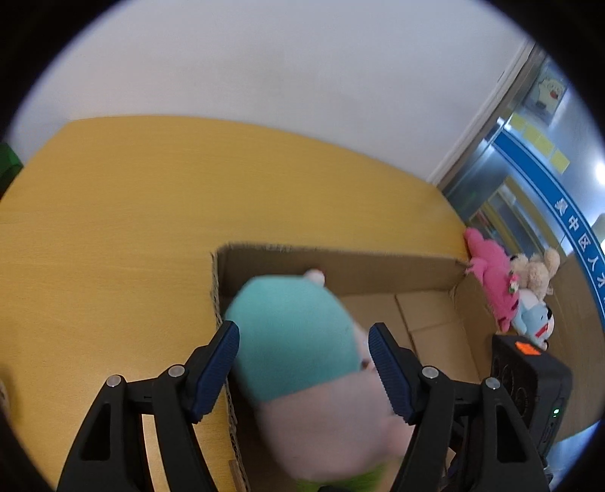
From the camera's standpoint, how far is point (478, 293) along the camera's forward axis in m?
0.350

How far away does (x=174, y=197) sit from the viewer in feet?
0.994

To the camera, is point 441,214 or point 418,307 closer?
point 418,307

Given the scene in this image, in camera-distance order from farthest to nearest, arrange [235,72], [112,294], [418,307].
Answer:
[235,72]
[418,307]
[112,294]

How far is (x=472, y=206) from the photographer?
787 millimetres

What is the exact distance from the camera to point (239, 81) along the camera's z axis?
415 millimetres

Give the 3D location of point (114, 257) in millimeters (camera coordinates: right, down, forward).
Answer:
(-230, -5, 212)

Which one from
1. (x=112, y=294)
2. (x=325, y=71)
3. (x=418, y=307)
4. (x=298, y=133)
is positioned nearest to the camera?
(x=112, y=294)

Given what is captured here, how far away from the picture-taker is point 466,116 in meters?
0.584

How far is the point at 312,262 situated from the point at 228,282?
0.093 meters

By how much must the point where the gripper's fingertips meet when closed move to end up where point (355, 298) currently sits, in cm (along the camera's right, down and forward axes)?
(7.1, 1.5, 18.4)

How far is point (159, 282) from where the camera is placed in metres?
0.224

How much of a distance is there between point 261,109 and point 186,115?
0.197 meters

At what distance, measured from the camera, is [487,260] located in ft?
1.596

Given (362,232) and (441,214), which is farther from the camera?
(441,214)

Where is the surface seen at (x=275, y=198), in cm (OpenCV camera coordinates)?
(-4.9, -11.0, 38.8)

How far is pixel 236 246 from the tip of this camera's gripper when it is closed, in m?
0.111

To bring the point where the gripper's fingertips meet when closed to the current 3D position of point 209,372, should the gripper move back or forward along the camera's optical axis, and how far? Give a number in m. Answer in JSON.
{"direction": "back", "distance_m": 0.055}

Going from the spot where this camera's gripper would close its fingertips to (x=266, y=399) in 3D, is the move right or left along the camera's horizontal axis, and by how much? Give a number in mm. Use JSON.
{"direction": "left", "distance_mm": 25}

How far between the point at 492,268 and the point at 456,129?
1.848 feet

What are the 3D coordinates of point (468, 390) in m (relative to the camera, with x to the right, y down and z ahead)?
(0.061, 0.048, 0.060)

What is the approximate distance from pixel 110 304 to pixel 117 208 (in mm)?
152

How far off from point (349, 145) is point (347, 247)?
446 mm

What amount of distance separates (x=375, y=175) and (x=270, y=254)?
1.734 feet

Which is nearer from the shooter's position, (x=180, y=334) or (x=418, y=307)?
(x=180, y=334)

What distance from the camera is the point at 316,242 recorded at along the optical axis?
0.360 m

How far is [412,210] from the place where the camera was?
59.0 centimetres
